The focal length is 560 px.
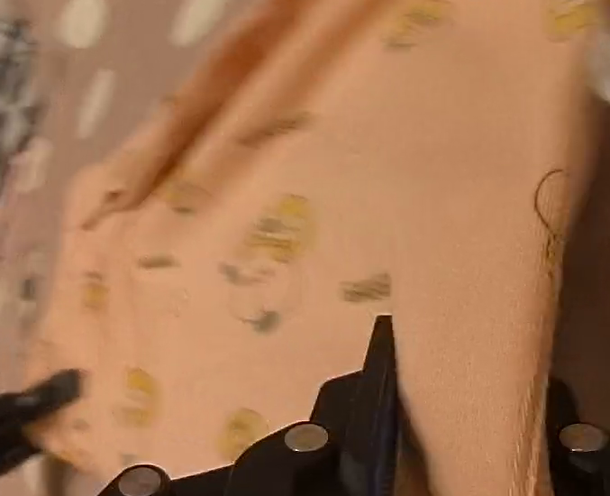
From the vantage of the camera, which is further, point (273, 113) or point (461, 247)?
point (273, 113)

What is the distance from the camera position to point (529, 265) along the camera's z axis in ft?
0.301

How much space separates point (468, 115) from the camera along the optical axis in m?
0.121

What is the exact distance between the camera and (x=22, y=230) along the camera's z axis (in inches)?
23.45

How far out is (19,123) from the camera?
669mm

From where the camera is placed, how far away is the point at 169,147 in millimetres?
249

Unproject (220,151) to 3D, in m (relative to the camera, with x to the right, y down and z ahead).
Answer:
(-0.035, -0.038, 0.220)

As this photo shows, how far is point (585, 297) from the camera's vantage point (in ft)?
0.385

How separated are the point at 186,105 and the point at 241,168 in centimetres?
4.8

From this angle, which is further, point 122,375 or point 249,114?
point 122,375

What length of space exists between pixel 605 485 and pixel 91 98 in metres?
0.545

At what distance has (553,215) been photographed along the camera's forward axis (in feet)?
0.306

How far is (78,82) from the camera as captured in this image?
57.6cm

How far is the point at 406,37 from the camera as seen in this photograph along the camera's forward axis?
150mm

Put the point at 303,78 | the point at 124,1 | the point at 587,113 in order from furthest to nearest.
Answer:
the point at 124,1 → the point at 303,78 → the point at 587,113

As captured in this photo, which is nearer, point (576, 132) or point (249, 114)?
point (576, 132)

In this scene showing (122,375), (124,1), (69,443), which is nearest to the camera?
(122,375)

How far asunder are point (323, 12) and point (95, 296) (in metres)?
0.194

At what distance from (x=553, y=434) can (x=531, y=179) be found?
0.160 feet

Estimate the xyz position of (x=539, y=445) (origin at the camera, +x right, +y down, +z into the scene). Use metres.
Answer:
(0.033, 0.030, 0.074)

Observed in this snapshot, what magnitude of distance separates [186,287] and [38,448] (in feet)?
0.699

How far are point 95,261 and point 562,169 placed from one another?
26.1cm

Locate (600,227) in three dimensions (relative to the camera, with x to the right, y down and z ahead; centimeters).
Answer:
(6.9, -0.4, 11.8)
